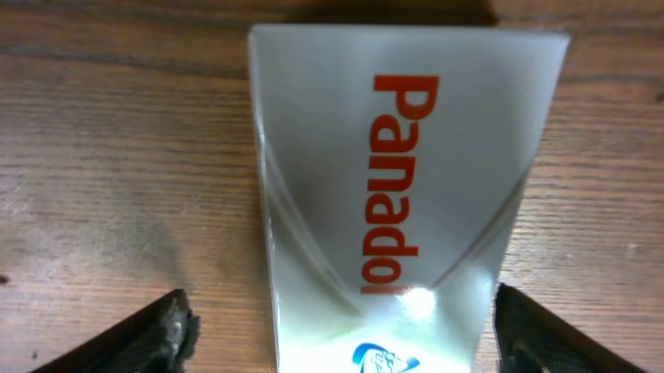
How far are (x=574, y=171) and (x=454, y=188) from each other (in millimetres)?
48

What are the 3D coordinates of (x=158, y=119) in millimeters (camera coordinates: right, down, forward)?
(-43, -17, 84)

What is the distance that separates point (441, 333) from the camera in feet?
0.27

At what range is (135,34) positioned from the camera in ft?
0.25

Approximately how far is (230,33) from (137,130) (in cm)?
3.5

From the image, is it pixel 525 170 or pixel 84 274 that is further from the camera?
pixel 84 274

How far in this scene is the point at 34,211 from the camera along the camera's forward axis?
0.10 metres

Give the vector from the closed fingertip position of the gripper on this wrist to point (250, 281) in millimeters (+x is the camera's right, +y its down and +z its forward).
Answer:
(-24, -5, 11)

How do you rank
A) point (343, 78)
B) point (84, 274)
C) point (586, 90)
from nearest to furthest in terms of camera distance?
1. point (343, 78)
2. point (586, 90)
3. point (84, 274)

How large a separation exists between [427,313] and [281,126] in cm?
5.4

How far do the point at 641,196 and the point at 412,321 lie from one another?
0.243ft

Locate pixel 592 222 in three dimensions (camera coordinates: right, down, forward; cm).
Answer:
(7.6, 1.1, 9.6)

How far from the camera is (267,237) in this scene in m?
0.07

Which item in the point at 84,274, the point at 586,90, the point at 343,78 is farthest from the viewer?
the point at 84,274

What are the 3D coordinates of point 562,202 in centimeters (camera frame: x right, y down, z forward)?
(6.5, 0.5, 9.3)

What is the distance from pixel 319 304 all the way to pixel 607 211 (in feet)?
0.28

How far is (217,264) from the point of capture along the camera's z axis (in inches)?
4.06

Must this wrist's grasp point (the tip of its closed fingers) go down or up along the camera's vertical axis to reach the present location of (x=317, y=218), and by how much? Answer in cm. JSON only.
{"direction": "up", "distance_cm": 2.8}

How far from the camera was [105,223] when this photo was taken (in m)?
0.10

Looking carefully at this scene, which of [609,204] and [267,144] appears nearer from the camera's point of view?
[267,144]

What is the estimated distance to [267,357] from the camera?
0.395ft

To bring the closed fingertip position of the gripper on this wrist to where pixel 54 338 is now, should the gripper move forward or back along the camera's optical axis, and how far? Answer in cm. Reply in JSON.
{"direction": "forward", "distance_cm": 2.2}

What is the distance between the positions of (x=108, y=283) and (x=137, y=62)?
7.1 centimetres

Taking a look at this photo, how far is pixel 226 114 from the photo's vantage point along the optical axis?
0.274 ft

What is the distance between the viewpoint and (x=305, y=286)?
7.5 cm

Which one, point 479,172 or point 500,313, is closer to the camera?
point 479,172

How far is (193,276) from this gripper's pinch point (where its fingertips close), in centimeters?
4.4
